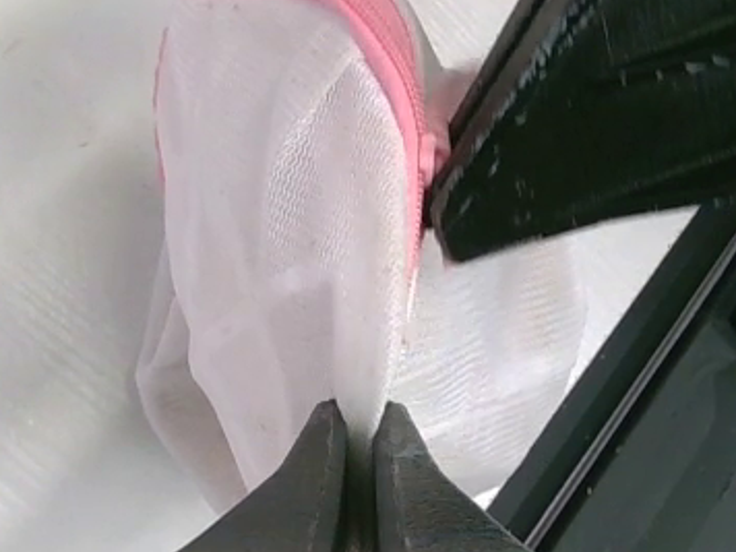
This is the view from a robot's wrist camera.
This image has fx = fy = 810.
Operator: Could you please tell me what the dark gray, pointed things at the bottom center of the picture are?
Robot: Gripper fingers
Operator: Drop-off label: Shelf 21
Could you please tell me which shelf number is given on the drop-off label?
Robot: The drop-off label gives shelf number 21.
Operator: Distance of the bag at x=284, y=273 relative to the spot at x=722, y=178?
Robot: 7.6 cm
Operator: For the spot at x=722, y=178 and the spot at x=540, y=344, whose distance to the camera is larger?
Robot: The spot at x=540, y=344
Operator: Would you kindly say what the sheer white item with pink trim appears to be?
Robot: It appears to be a mesh laundry bag.
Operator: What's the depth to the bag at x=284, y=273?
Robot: 14.8 cm
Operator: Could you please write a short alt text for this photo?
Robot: A robot gripper reaches toward a white mesh item with pink trim on a pale surface.
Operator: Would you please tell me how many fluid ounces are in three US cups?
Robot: There are 24 US fluid ounces in three US cups.
